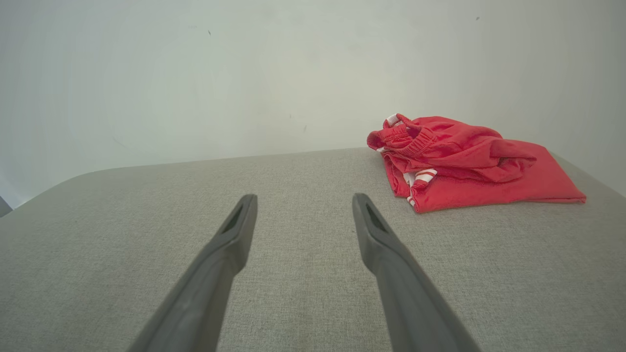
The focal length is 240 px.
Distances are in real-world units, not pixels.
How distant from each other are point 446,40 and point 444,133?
1.061 ft

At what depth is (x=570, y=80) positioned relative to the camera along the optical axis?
0.479 m

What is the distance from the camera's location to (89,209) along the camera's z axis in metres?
0.357

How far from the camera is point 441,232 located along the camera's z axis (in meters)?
0.236

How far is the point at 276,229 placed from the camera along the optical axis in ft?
0.870

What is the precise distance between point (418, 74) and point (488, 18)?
15.8 centimetres

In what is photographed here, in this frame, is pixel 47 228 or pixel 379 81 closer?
pixel 47 228

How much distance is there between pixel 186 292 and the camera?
62mm

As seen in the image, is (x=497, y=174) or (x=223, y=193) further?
(x=223, y=193)

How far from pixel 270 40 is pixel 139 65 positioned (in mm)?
330

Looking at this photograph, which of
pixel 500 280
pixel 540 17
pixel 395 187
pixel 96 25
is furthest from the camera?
pixel 96 25

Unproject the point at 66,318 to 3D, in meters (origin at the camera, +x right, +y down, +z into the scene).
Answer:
(-0.229, 0.133, 0.209)

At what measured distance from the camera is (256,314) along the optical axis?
0.631 feet

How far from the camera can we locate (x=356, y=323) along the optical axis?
17.7cm

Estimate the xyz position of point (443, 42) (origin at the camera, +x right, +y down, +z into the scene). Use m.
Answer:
(0.266, -0.270, 0.478)

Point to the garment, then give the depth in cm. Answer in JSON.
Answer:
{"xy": [464, 164], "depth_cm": 26.0}

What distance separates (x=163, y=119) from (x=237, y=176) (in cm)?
38.6

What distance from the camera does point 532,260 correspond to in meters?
0.201
